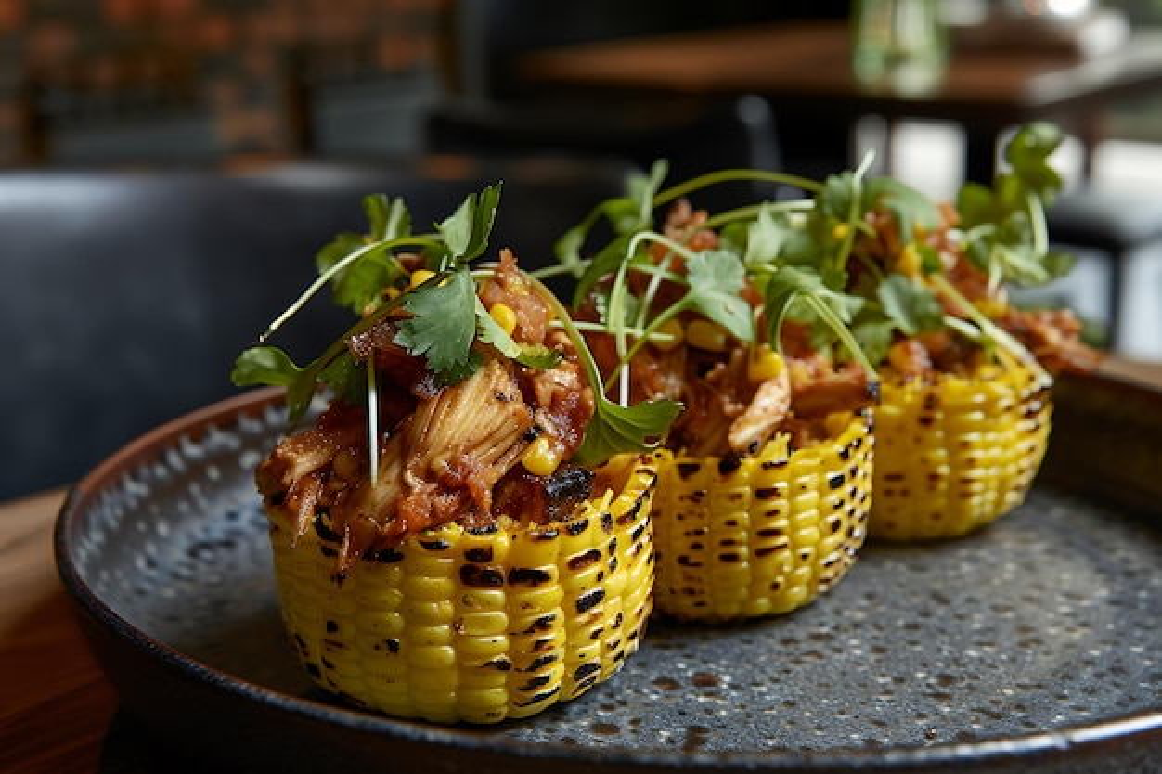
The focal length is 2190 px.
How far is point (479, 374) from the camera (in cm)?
29.5
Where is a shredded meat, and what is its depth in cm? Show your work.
Location: (438, 440)
Opposite edges: (275, 507), (583, 377)
Size in the image = √((583 - 275)² + (507 - 377)²) = 334 px
Physical size ≈ 4.5 cm
Depth = focal length × physical size / size in the image = 2190 × 4.5 / 334 = 29.5 cm
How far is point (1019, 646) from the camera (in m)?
0.317
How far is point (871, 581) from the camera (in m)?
0.341
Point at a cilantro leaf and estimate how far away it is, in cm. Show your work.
Location: (442, 323)
Opposite edges: (440, 381), (444, 273)
Size in the image = √((444 - 440)² + (381 - 273)²) = 108 px
Physical size ≈ 1.4 cm
Depth = focal length × physical size / size in the image = 2190 × 1.4 / 108 = 28.4 cm
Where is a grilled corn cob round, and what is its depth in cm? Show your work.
Location: (476, 607)
Opposite edges: (290, 637), (650, 578)
Size in the image = √((650 - 290)² + (637 - 578)²) = 365 px
Physical size ≈ 4.9 cm
Depth = focal length × physical size / size in the image = 2190 × 4.9 / 365 = 29.4 cm
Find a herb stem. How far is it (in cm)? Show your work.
Location: (340, 268)
Opposite edges: (258, 336), (431, 238)
Size in the image = √((431 - 258)² + (336 - 238)²) = 199 px
Physical size ≈ 2.8 cm
Depth = focal length × physical size / size in the image = 2190 × 2.8 / 199 = 30.8 cm
